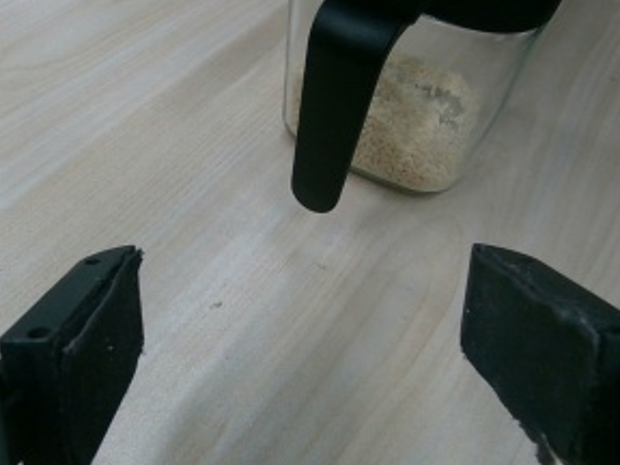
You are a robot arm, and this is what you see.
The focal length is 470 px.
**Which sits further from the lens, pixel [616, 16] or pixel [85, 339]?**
pixel [616, 16]

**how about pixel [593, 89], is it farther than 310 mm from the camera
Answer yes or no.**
No

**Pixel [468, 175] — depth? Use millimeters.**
184

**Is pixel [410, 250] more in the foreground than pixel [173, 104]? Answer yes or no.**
Yes

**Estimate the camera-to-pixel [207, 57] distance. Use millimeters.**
211

